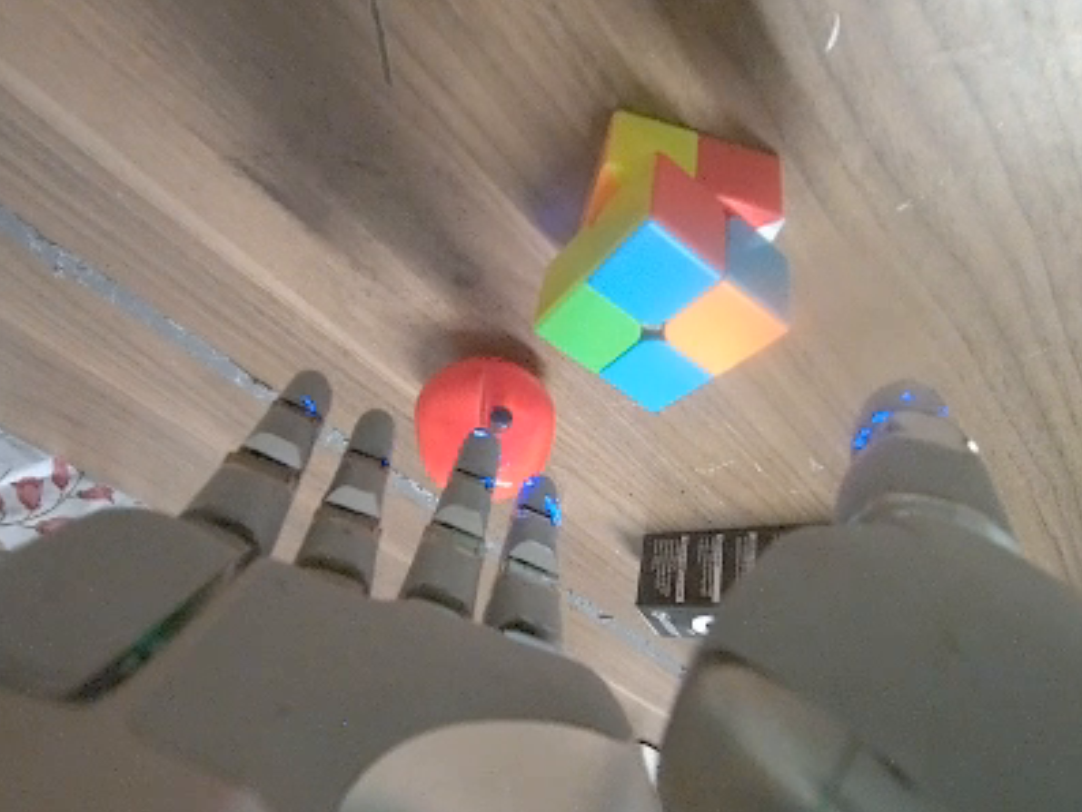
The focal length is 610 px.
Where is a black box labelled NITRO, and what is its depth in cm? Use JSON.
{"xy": [693, 559], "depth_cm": 33.4}
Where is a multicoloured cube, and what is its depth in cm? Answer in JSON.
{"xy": [663, 292], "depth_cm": 15.4}
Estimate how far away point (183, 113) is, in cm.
20.3
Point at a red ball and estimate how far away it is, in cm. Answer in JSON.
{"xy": [483, 393], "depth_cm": 23.8}
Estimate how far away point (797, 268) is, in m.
0.20
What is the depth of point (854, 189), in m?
0.17
